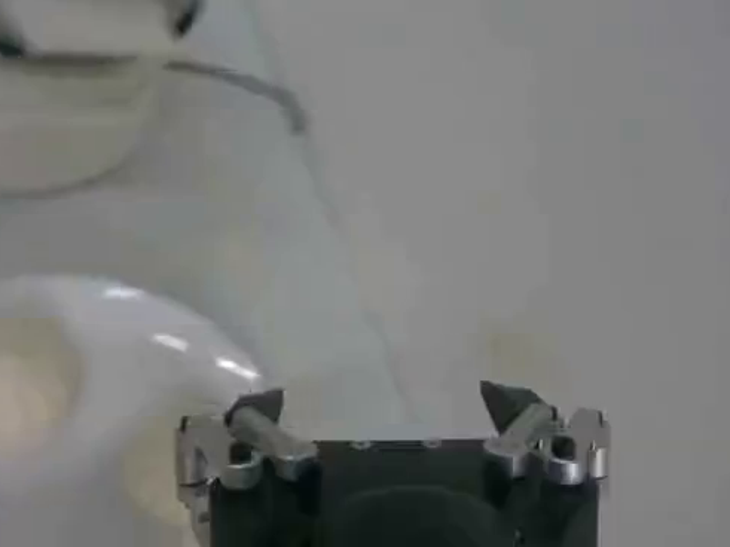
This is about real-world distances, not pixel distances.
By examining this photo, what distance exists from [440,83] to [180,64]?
0.308 m

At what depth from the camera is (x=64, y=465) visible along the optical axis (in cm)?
30.9

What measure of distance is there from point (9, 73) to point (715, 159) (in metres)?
0.420

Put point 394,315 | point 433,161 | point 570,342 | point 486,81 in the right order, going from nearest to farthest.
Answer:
1. point 570,342
2. point 486,81
3. point 433,161
4. point 394,315

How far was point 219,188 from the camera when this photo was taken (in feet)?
1.647

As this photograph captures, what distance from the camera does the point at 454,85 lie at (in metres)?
0.442

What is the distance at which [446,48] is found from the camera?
44.5cm

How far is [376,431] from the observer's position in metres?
0.465

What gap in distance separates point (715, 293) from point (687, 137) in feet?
0.331

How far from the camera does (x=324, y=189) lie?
0.589 m

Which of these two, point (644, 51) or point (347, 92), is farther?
point (347, 92)

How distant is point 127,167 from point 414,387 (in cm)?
35.4

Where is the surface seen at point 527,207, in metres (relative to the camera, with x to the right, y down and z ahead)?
(0.132, -0.054, 0.397)

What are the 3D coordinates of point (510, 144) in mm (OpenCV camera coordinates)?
(121, -106, 404)

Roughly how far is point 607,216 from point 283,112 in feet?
1.394

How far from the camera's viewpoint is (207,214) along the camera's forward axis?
1.565ft

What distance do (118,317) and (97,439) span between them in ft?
0.290

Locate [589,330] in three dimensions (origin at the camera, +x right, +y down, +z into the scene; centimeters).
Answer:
(17.0, 4.3, 36.6)

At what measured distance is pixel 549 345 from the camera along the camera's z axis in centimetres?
39.1

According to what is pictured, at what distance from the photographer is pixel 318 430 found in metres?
0.430

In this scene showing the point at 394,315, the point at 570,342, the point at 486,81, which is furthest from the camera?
the point at 394,315

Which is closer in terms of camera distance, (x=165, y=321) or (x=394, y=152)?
(x=165, y=321)
